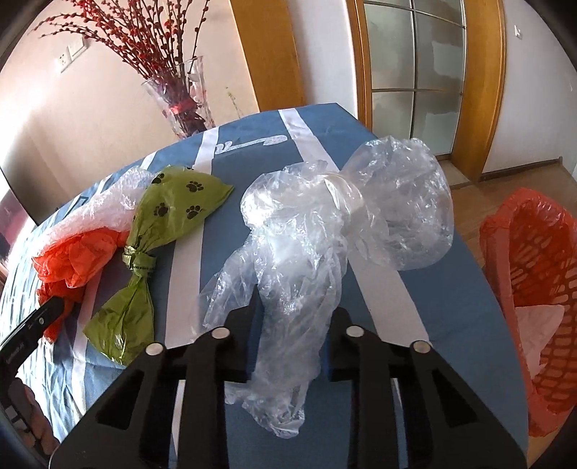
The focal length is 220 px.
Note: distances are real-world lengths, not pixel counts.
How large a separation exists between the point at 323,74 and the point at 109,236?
768 millimetres

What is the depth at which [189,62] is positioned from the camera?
0.295 meters

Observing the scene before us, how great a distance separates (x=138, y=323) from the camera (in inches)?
4.86

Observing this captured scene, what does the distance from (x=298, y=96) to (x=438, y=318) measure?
753 mm

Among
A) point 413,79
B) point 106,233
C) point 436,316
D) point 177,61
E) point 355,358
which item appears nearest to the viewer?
point 355,358

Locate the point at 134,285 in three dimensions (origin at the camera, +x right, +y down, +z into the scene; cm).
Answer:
(-11.9, 3.9, 14.0)

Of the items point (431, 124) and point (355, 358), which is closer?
point (355, 358)

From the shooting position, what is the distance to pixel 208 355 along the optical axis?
0.207 ft

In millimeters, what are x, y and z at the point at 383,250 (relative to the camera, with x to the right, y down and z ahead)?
(60, 10, 130)

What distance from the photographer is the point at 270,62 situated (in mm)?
541

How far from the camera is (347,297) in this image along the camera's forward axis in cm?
12.5

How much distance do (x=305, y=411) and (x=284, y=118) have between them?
352 millimetres

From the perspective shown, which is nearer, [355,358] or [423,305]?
[355,358]

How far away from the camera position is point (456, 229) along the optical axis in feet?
0.454

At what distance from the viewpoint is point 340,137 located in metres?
0.247

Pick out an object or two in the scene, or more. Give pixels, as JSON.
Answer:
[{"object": "orange mesh basket", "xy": [540, 270]}]

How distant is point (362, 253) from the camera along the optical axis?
139mm

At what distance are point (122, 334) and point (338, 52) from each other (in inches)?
33.95
